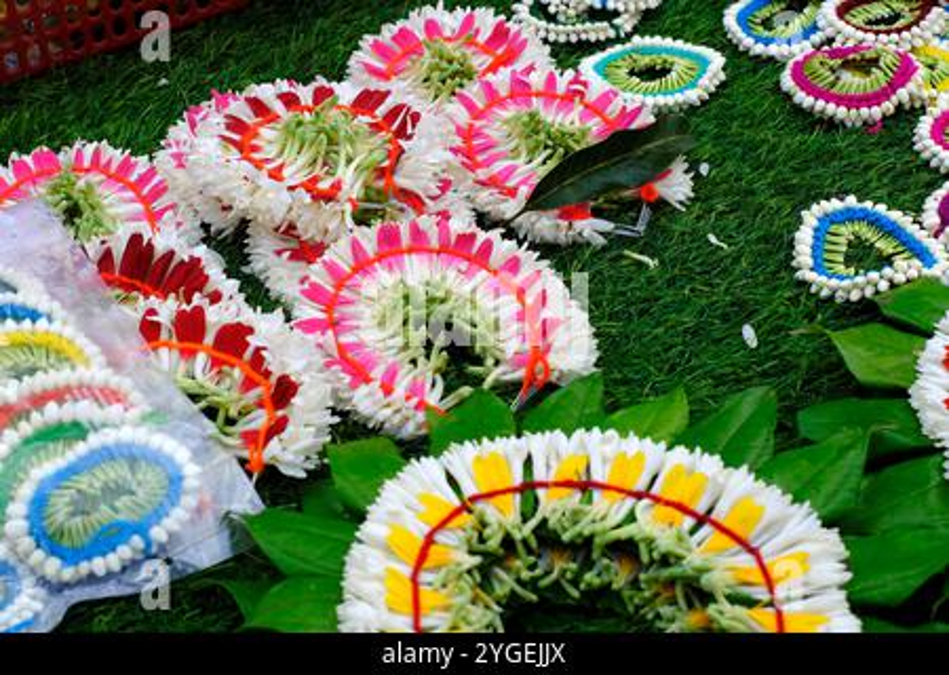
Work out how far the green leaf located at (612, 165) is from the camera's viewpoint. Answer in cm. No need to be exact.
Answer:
67 cm
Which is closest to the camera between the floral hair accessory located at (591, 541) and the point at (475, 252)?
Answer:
The floral hair accessory located at (591, 541)
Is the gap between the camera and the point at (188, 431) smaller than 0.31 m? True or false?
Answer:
False
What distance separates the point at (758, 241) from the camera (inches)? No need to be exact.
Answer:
26 in
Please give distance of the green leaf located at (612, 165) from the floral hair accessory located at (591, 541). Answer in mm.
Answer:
171 mm
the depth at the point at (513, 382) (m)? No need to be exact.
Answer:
0.60 m
